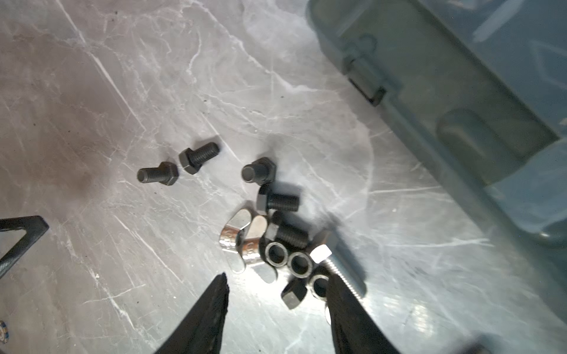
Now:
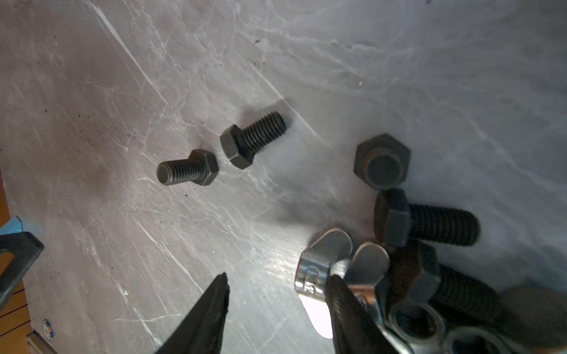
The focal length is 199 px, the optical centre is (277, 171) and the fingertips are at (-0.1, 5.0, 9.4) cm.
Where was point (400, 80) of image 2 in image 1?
[272, 131]
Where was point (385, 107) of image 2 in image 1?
[267, 144]
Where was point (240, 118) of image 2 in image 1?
[193, 143]
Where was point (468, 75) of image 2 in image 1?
[297, 132]
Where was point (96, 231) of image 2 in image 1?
[73, 225]
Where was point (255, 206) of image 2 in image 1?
[201, 198]
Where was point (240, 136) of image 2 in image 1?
[191, 154]
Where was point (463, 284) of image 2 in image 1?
[292, 230]
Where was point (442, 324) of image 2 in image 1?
[286, 252]
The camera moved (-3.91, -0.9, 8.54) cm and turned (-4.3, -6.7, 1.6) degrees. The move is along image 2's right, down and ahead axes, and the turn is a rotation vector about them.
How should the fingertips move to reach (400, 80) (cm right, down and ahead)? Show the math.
Same point in image 1: (272, 131)
Lens distortion: small
With the camera's turn undone = (272, 131) rotated by (4.3, 6.7, -1.6) degrees = (294, 115)
Disparity in x = 294 − 400 = -106 px
Pixels from centre = 294 − 277 = 17 px
Depth = (focal length × move right − pixels from centre × move ahead) / disparity = (199 × (-3.91) − 17 × 8.54) / (-106) = (-778.09 − 145.18) / (-106) = -923.27 / (-106) = 8.7 cm
Right of the camera ≈ 5.4 cm
Down from the camera ≈ -3.7 cm
From the fingertips = (right, down, depth) − fingertips = (5.4, -3.7, 8.7) − (-0.1, 5.0, 9.4) = (5.5, -8.7, -0.7) cm
If I closed now, would that point be between the fingertips? no
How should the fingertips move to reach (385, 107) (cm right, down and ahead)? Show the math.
Same point in image 1: (267, 144)
Lens distortion: small
With the camera's turn undone = (267, 144) rotated by (4.3, 6.7, -1.6) degrees = (289, 129)
Disparity in x = 289 − 385 = -96 px
Pixels from centre = 289 − 277 = 12 px
Depth = (focal length × move right − pixels from centre × move ahead) / disparity = (199 × (-3.91) − 12 × 8.54) / (-96) = (-778.09 − 102.48) / (-96) = -880.57 / (-96) = 9.2 cm
Right of the camera ≈ 5.0 cm
Down from the camera ≈ -2.8 cm
From the fingertips = (right, down, depth) − fingertips = (5.0, -2.8, 9.2) − (-0.1, 5.0, 9.4) = (5.1, -7.8, -0.2) cm
If I closed now, would that point be between the fingertips? no
